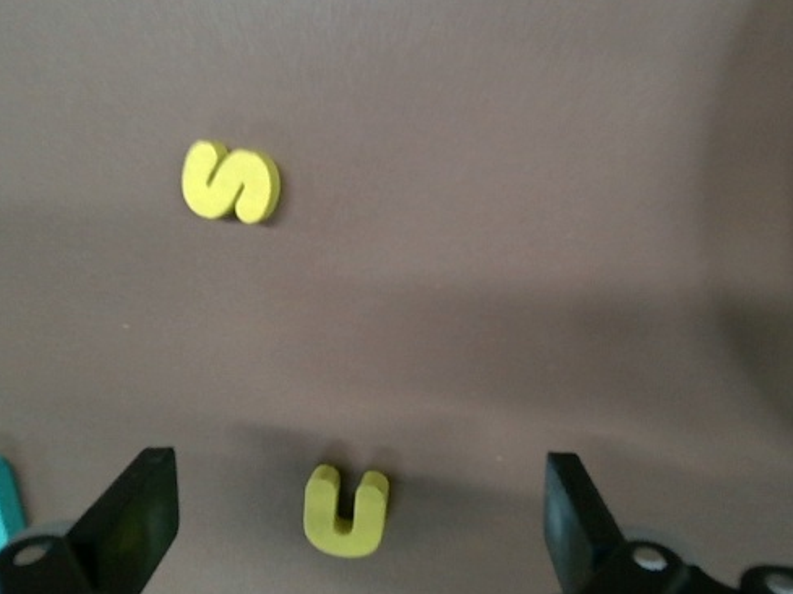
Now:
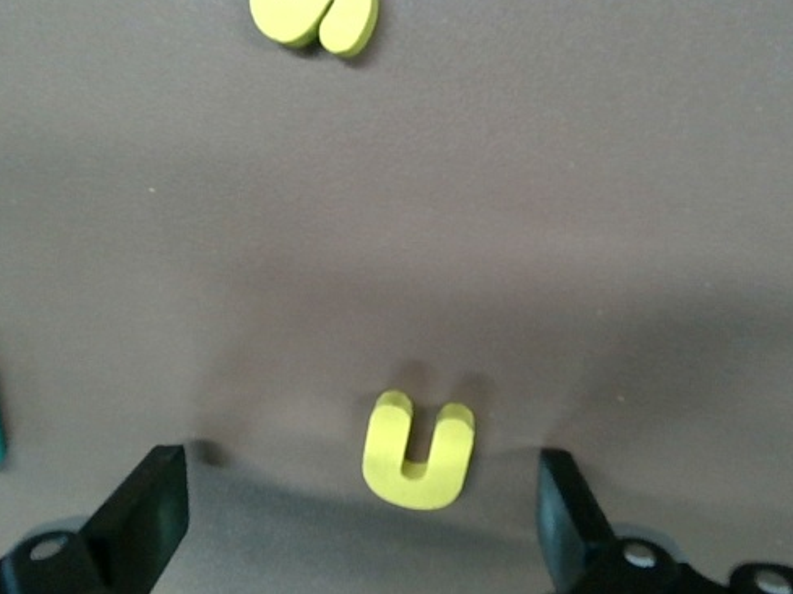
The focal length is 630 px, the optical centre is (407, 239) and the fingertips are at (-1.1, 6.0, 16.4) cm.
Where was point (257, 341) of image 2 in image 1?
[217, 435]
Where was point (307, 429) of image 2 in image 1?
[261, 500]
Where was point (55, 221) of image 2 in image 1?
[54, 354]
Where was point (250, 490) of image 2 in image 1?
[223, 550]
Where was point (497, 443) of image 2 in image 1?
[408, 499]
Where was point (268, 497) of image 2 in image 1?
[238, 555]
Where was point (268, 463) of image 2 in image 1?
[235, 531]
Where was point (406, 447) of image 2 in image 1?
[337, 507]
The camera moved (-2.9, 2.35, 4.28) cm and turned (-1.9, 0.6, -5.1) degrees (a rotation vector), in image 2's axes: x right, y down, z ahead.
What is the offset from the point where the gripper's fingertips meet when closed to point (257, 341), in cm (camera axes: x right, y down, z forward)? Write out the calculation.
In image 1: (217, 435)
Lens distortion: small
Corrected for the turn = (217, 435) rotated by (1.9, -0.6, 5.1) degrees = (196, 395)
Disparity in x = 196 - 257 = -61 px
Pixels from centre = 196 - 407 = -211 px
Depth = (focal length * move right - pixels from centre * move ahead) / disparity = (630 * (-2.9) - (-211) * 4.28) / (-61) = (-1827 - (-903.08)) / (-61) = -923.92 / (-61) = 15.1 cm
Right of the camera = (x - centre x) * depth / focal length = (257 - 407) * 15.1 / 630 = -3.6 cm
Down from the camera = (y - centre y) * depth / focal length = (341 - 239) * 15.1 / 630 = 2.4 cm
Offset = (right, down, depth) - fingertips = (-3.6, 2.4, 15.1) - (-1.1, 6.0, 16.4) = (-2.5, -3.6, -1.3) cm
Between the fingers? no
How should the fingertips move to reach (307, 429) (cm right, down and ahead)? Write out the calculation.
In image 1: (261, 500)
Lens distortion: small
Corrected for the turn = (261, 500) rotated by (1.9, -0.6, 5.1) degrees = (234, 462)
Disparity in x = 234 - 307 = -73 px
Pixels from centre = 234 - 407 = -173 px
Depth = (focal length * move right - pixels from centre * move ahead) / disparity = (630 * (-2.9) - (-173) * 4.28) / (-73) = (-1827 - (-740.44)) / (-73) = -1086.56 / (-73) = 14.9 cm
Right of the camera = (x - centre x) * depth / focal length = (307 - 407) * 14.9 / 630 = -2.4 cm
Down from the camera = (y - centre y) * depth / focal length = (429 - 239) * 14.9 / 630 = 4.5 cm
Offset = (right, down, depth) - fingertips = (-2.4, 4.5, 14.9) - (-1.1, 6.0, 16.4) = (-1.3, -1.5, -1.5) cm
Between the fingers? maybe
